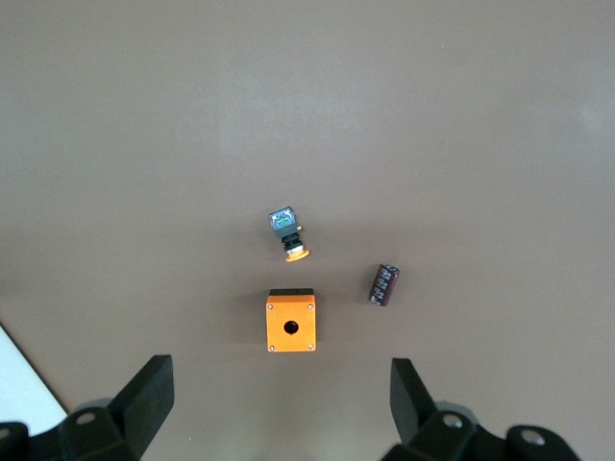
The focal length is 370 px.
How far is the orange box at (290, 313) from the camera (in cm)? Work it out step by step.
True span ~ 9.2 cm
Edge pixels: (290, 289), (291, 351)
Apparent span = sqrt((291 - 290)**2 + (351 - 289)**2) = 62 px
Depth = focal length * true span / apparent span = 370 * 9.2 / 62 = 54.9 cm
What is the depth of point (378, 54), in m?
0.54
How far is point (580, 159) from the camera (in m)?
0.57
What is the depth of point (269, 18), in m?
0.52
